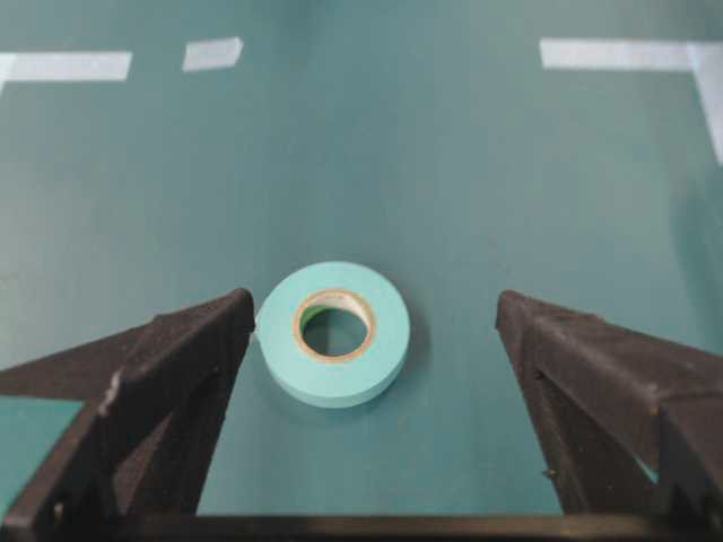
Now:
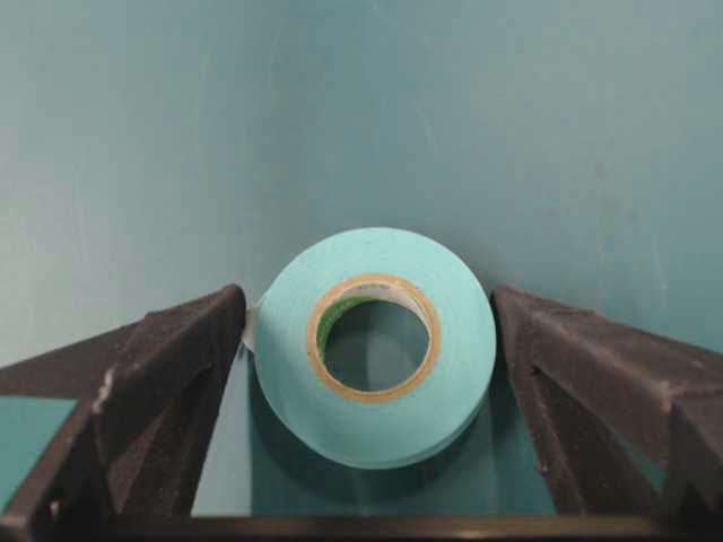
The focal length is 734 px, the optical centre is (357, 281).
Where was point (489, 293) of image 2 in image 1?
[406, 306]
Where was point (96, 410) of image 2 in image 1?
on the gripper
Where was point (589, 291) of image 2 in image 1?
[466, 307]
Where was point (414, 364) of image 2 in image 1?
[356, 344]
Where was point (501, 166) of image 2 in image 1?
[416, 231]
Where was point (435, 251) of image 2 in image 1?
[374, 276]
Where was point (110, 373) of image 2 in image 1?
on the gripper
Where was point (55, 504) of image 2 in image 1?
on the gripper
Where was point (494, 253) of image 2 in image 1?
[410, 282]
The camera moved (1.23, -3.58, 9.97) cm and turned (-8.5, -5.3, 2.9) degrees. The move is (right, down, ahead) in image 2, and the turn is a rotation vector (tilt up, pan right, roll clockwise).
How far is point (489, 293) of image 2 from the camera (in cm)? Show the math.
Same point in image 1: (406, 306)
Lens distortion: small
With the camera's turn undone = (406, 306) rotated by (8.5, 5.3, -2.9) degrees = (474, 192)
Disparity in y = 192 - 293 = -101 px
Pixels from centre = 192 - 281 = -89 px
Depth = (focal length × move down - pixels from centre × move ahead) / disparity = (734 × (-3.58) - (-89) × 9.97) / (-101) = (-2627.72 - (-887.33)) / (-101) = -1740.39 / (-101) = 17.2 cm
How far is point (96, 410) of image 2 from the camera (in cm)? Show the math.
Same point in image 1: it moves with the camera, so can't triangulate
Depth by eye ≈ 9.2 cm
